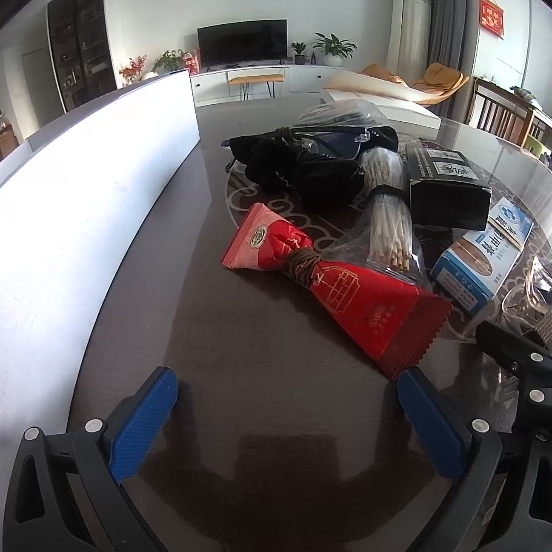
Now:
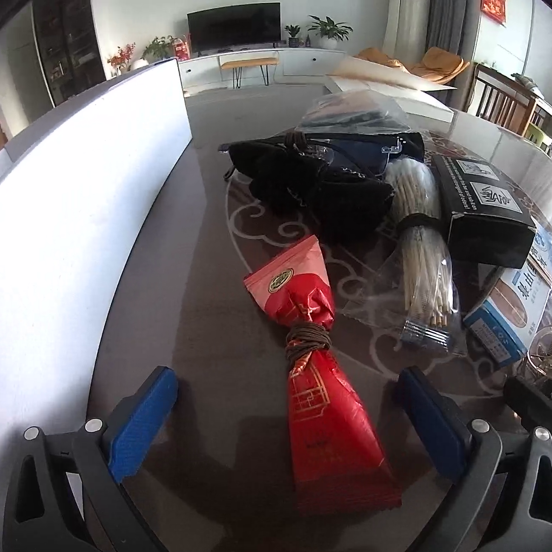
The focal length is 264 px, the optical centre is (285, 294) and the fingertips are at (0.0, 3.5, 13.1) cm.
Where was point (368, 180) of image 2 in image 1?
[338, 159]
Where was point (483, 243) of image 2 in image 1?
[442, 206]
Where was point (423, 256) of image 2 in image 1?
[384, 213]
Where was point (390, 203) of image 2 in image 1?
[361, 181]
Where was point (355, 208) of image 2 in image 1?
[326, 179]
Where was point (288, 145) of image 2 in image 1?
[277, 138]
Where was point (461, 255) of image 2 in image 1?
[425, 220]
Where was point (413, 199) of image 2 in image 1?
[380, 175]
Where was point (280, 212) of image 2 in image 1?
[270, 191]
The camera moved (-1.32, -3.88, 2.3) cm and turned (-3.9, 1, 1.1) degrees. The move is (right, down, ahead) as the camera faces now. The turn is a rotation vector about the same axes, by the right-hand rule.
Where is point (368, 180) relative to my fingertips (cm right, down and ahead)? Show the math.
In image 1: (338, 159)
Lens distortion: too large to triangulate
Depth by eye ≈ 12.3 cm
Right of the camera ≈ 4.3 cm
Down from the camera ≈ -5.9 cm
From the fingertips = (right, down, depth) - fingertips = (4.3, -5.9, 12.3) - (0.0, 3.5, 13.1) = (4.3, -9.4, -0.8) cm
Between the fingers? no
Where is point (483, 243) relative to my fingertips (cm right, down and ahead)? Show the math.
In image 1: (442, 206)
Lens distortion: too large to triangulate
Depth by eye ≈ 11.3 cm
Right of the camera ≈ 10.9 cm
Down from the camera ≈ -2.8 cm
From the fingertips = (right, down, depth) - fingertips = (10.9, -2.8, 11.3) - (0.0, 3.5, 13.1) = (10.9, -6.3, -1.8) cm
Between the fingers? no
